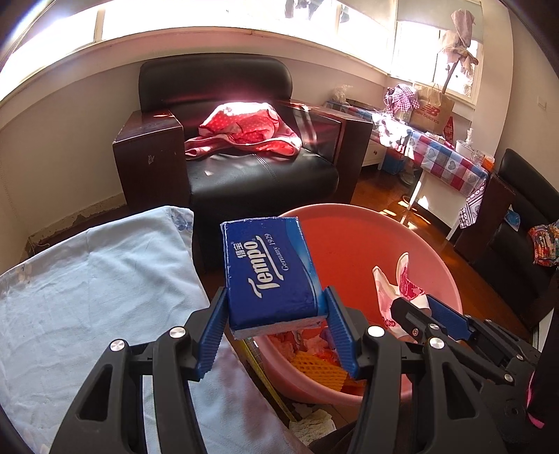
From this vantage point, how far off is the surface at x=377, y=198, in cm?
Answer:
134.7 centimeters.
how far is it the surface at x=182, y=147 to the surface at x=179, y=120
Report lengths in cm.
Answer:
44.8 centimeters.
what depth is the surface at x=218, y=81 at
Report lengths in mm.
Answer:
788 millimeters.
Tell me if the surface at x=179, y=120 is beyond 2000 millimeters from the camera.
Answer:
No.
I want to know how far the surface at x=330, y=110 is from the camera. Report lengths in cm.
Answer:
79.7 centimeters.
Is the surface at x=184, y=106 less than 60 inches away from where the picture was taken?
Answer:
Yes.
